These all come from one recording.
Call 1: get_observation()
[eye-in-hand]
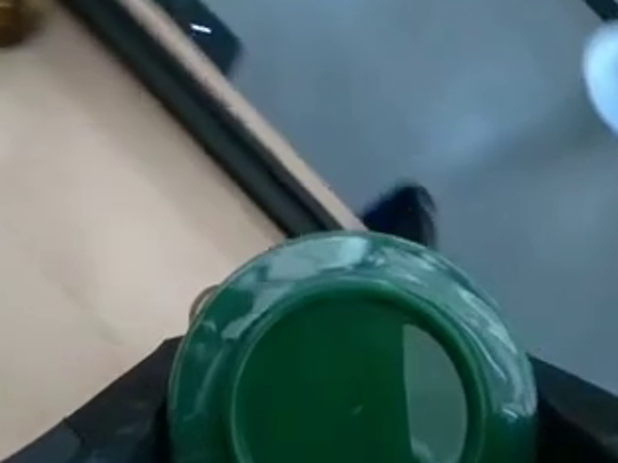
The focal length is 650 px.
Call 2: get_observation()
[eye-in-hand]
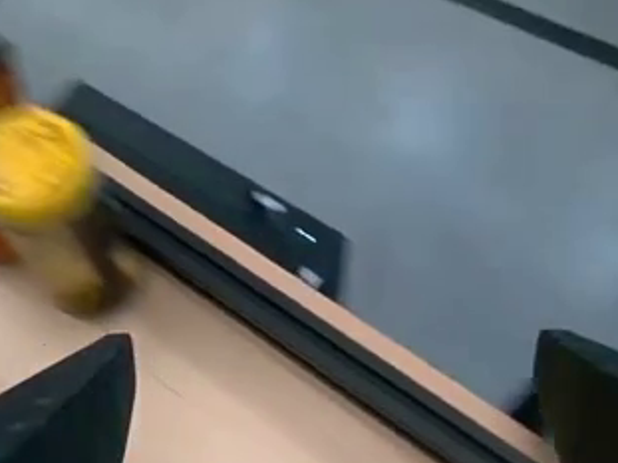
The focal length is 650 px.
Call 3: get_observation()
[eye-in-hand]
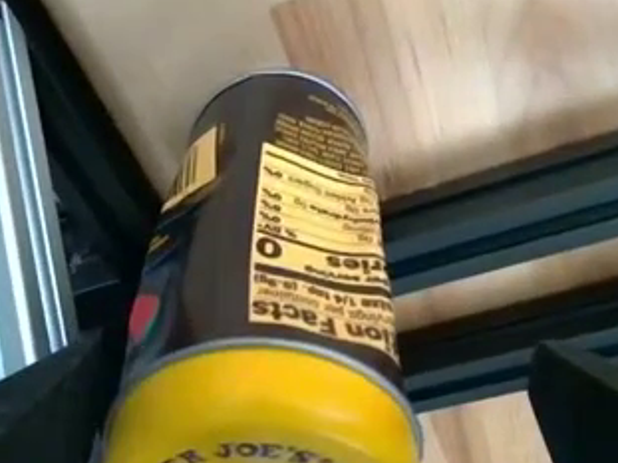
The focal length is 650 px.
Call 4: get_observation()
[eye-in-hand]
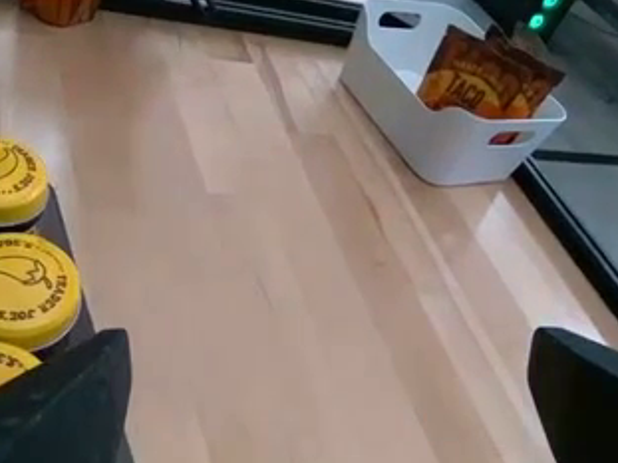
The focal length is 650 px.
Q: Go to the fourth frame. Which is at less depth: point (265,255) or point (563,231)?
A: Point (265,255)
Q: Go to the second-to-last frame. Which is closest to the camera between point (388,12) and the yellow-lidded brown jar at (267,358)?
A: The yellow-lidded brown jar at (267,358)
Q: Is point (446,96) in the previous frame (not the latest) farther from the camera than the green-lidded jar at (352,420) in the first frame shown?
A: Yes
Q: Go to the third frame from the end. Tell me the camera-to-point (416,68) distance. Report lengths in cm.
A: 157.8 centimetres
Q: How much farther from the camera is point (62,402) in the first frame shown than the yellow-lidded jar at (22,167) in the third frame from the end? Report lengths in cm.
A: 4.8 centimetres
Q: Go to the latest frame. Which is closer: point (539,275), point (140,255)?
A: Point (140,255)
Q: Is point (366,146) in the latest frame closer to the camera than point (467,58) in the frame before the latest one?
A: No
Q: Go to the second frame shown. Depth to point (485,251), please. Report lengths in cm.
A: 131.6 centimetres
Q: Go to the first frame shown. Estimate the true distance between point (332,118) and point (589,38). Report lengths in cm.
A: 68.3 centimetres
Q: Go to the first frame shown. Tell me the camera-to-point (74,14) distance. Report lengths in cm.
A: 33.7 centimetres
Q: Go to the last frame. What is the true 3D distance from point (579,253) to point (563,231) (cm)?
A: 2.7 centimetres
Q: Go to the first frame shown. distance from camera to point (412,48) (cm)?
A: 141.4 centimetres
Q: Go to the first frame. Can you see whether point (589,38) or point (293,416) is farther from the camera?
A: Point (589,38)
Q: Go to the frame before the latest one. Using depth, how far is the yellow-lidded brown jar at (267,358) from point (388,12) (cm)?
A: 10.3 centimetres
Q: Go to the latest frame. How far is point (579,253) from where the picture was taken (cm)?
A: 60.3 centimetres
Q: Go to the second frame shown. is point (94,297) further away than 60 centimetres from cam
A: No
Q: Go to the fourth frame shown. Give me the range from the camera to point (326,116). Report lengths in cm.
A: 62.8 centimetres
